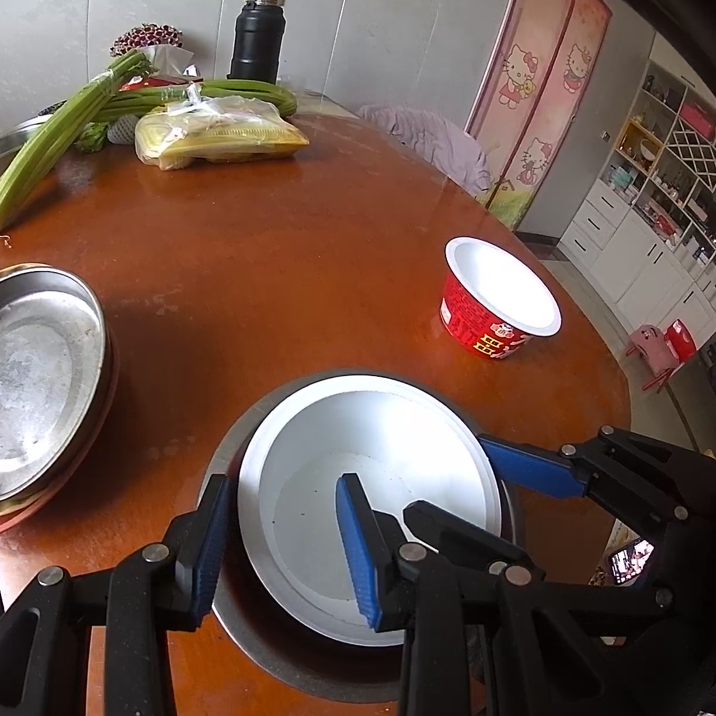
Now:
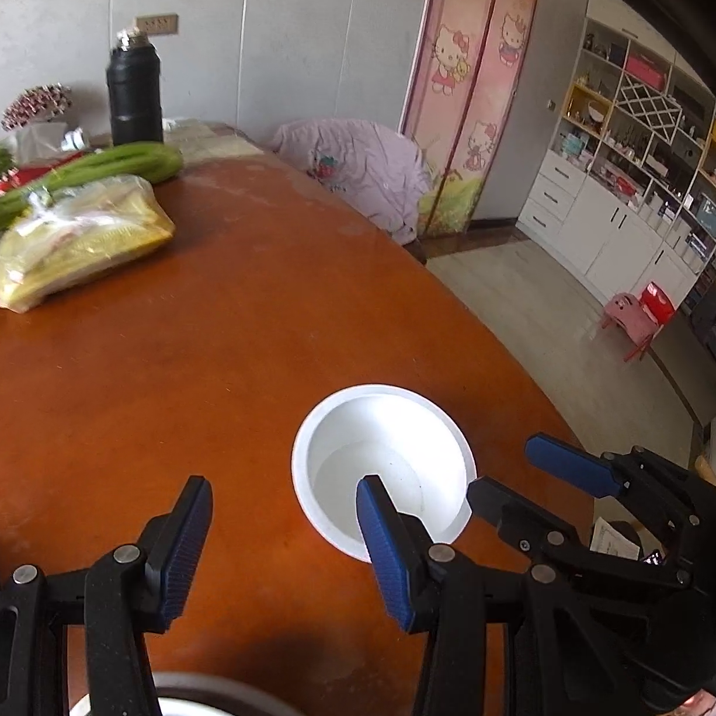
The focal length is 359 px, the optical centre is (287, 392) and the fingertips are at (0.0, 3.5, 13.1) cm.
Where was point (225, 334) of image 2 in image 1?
[356, 212]
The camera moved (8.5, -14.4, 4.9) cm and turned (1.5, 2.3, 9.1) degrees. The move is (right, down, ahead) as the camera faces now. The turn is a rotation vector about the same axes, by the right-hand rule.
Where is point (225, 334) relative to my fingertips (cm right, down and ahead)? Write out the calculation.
Match in image 1: (356, 212)
Lens distortion: too large to triangulate
Depth ≈ 30.6 cm
Right of the camera = (x − centre x) × depth / focal length = (225 − 287) × 30.6 / 359 = -5.3 cm
Down from the camera = (y − centre y) × depth / focal length = (334 − 392) × 30.6 / 359 = -4.9 cm
Offset = (right, down, depth) − fingertips = (-5.3, -4.9, 30.6) − (0.0, 3.5, 13.1) = (-5.3, -8.4, 17.5) cm
Between the fingers? no
